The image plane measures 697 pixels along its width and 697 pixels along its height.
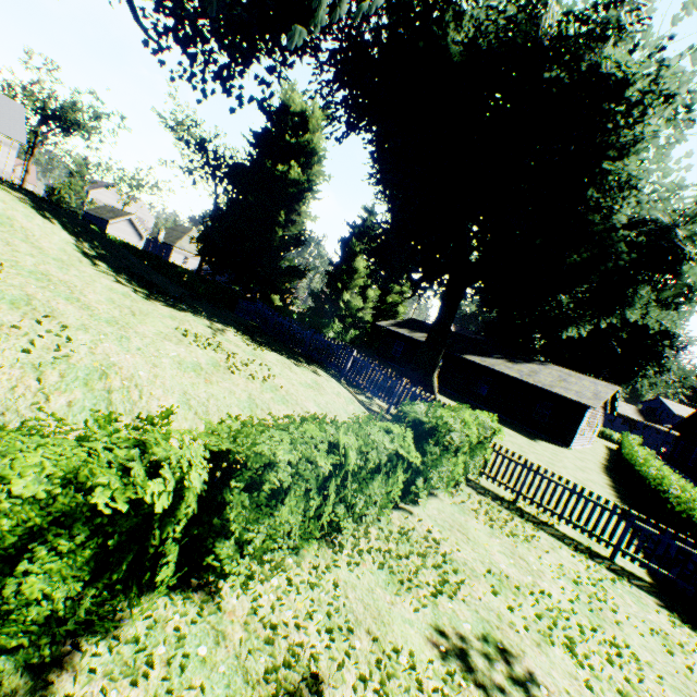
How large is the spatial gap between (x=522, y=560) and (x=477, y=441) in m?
3.13

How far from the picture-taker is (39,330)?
18.5 feet

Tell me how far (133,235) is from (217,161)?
2565cm

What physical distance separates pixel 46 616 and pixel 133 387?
3744 millimetres

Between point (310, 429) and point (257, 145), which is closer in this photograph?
point (310, 429)

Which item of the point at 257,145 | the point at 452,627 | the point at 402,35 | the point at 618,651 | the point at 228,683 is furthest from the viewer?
the point at 257,145

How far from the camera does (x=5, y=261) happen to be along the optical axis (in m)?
7.35

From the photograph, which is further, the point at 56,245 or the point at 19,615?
the point at 56,245

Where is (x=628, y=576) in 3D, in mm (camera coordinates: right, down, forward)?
(6909, 5621, 8586)

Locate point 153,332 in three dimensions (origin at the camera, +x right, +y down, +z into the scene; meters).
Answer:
(-4.43, -0.36, 7.90)

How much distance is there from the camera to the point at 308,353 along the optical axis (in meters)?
15.7

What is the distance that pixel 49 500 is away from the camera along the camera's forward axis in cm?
250

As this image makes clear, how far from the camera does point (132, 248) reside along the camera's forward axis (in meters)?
40.7

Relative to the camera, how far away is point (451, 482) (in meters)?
8.89

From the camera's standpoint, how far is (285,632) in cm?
388

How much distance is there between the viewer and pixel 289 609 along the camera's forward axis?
4133mm

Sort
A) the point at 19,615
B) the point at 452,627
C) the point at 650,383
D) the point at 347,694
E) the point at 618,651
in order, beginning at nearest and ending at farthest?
the point at 19,615, the point at 347,694, the point at 452,627, the point at 618,651, the point at 650,383

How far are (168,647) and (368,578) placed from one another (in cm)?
280

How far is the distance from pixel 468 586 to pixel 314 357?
10.9m

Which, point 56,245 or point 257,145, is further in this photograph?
point 257,145

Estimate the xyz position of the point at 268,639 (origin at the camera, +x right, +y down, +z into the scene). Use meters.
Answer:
(-0.84, 3.07, 3.67)

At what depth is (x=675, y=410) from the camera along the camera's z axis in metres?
64.8

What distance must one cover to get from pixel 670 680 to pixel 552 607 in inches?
70.3
